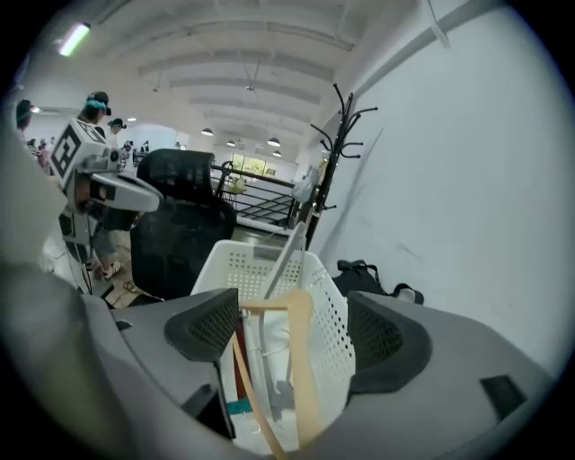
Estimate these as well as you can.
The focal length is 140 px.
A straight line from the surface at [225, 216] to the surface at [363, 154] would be 89.9 cm long.
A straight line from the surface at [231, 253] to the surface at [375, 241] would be 57.9 cm long.
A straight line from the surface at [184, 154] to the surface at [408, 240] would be 84.4 cm long.
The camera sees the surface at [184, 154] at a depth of 38.2 cm.
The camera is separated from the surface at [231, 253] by 30.6 cm.
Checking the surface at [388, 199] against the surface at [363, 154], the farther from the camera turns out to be the surface at [363, 154].
